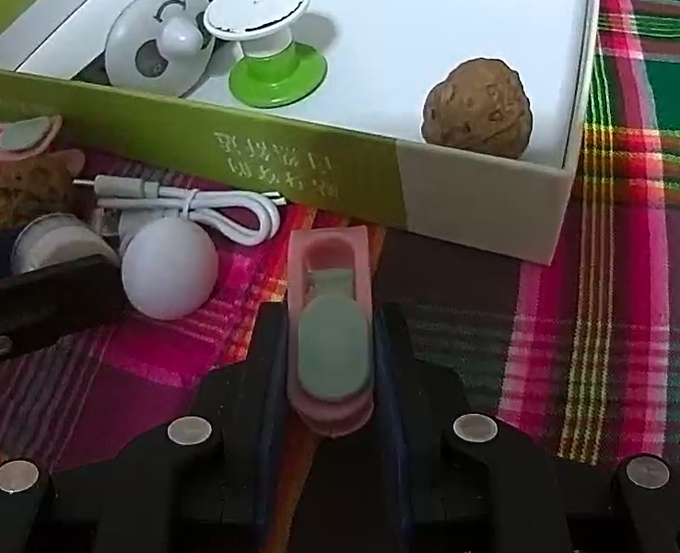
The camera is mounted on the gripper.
Tell me the distance from the camera to the point at (123,438). In centimeters, please. Answer in JSON. -> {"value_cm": 13.1}
Give me the range from the camera to the point at (252,301). In centimeters, please. Answer in JSON. -> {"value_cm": 14.5}
If you stretched a string from the point at (123,438) straight to the point at (125,270), how long would it be? In centimeters, please. Answer in JSON. -> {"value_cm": 4.2}
How far does the camera sit from the point at (58,326)? In centimeters, please. Answer in JSON. -> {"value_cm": 12.2}
Given 33 cm, is the point at (542,141) nearer the camera than that? Answer in JSON. -> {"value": true}
How long would a straight line from the point at (381,370) to the point at (58,326) be? In centimeters, please. Answer in JSON. -> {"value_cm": 7.5}
